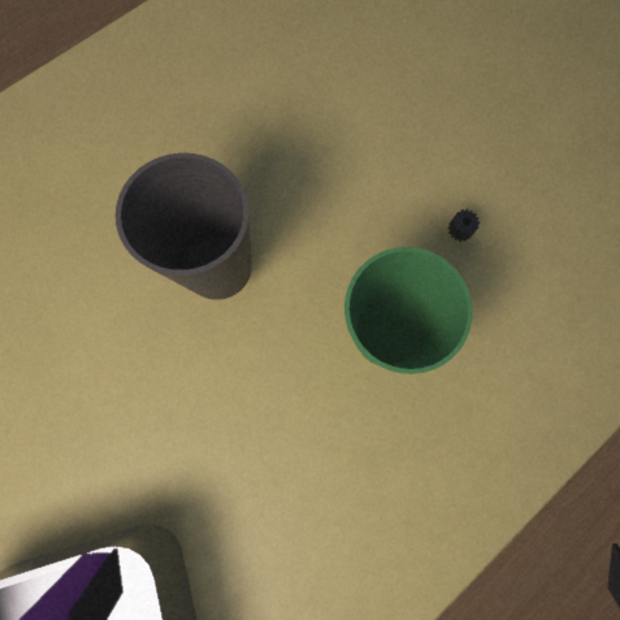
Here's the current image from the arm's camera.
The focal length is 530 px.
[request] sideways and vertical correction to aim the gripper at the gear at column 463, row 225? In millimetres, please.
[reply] Right: 78 mm and up: 35 mm
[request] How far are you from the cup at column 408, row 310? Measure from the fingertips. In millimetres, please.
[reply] 321 mm
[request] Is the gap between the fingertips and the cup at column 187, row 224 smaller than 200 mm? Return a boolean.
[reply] False
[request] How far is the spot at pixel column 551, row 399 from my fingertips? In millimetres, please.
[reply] 349 mm
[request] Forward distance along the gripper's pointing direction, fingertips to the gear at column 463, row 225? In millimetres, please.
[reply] 335 mm
